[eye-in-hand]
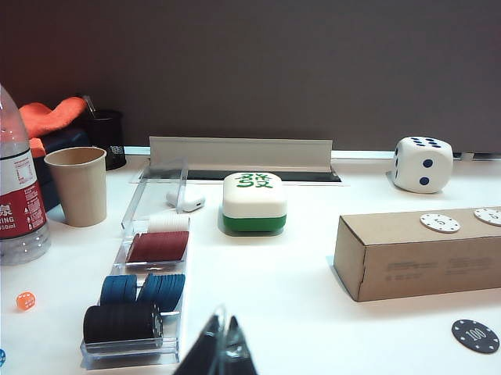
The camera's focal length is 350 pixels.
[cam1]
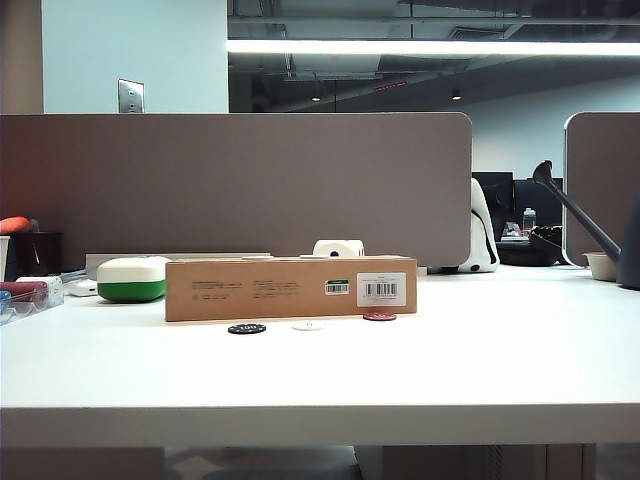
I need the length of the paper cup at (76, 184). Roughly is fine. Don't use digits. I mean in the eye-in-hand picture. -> eleven centimetres
